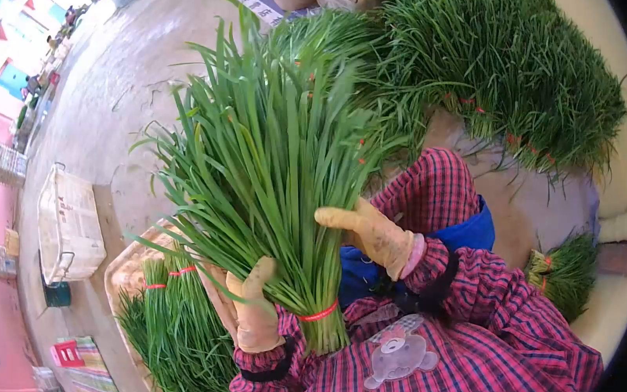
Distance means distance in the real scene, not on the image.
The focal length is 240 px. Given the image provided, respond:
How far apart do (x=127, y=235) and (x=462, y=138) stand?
1627mm

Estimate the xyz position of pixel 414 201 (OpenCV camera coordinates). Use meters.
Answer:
(0.174, 0.012, 0.388)

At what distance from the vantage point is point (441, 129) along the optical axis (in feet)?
2.51

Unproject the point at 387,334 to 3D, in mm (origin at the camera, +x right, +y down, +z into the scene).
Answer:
(100, 178, 265)

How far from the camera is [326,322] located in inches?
12.94

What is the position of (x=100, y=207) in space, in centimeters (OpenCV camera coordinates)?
(-129.8, 9.4, 105.6)

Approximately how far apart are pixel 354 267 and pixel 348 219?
0.677ft

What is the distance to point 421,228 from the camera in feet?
1.26

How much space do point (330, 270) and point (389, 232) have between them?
0.317 ft

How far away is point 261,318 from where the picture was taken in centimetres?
28.2

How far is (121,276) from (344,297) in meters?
0.77

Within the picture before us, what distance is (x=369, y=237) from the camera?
0.28 metres

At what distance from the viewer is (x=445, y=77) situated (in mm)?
626

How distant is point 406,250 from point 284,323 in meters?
0.33

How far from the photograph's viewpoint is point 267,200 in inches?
10.90

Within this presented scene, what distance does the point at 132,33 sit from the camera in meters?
1.54

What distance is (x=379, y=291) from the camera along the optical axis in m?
0.44

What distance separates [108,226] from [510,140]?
79.62 inches
